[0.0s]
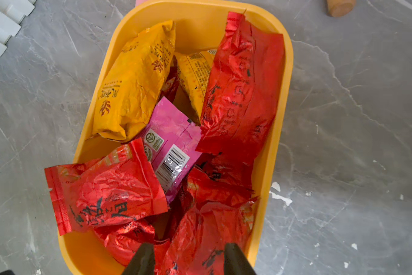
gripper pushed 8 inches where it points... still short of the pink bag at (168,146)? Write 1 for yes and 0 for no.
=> 0
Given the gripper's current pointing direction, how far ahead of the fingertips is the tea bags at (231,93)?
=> roughly 2.9 inches
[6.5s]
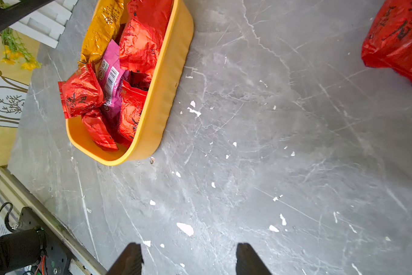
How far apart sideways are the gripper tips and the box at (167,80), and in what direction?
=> 1.0 inches to the left
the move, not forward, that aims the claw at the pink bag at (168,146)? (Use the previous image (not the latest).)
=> 0.6 inches to the left and 0.3 inches up
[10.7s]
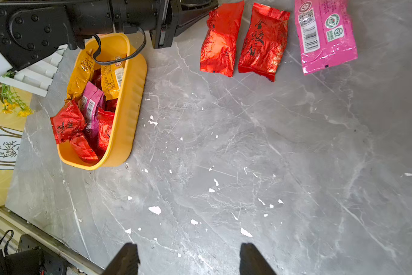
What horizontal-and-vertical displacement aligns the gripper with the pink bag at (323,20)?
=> 6.3 inches to the right and 3.8 inches up
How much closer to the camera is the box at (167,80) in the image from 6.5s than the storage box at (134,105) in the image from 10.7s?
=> 4.7 inches
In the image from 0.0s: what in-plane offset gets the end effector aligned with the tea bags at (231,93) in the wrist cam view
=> 1.2 inches to the right and 2.0 inches up
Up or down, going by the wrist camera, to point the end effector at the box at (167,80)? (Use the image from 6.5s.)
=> up
